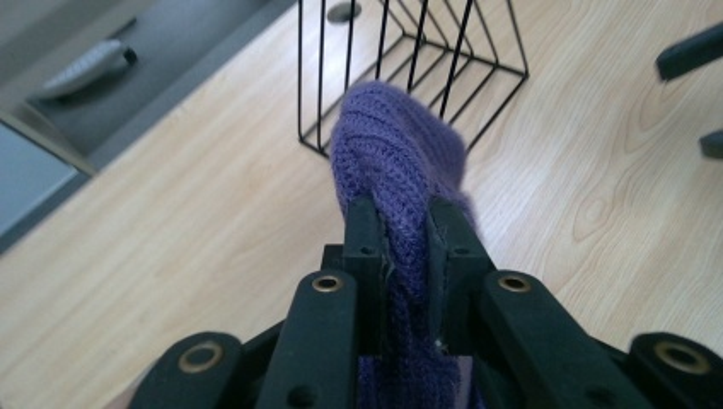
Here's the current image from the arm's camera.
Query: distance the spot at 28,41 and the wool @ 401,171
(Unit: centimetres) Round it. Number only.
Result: 139
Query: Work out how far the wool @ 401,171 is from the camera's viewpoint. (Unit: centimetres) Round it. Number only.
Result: 10
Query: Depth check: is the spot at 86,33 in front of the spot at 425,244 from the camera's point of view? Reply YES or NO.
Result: NO
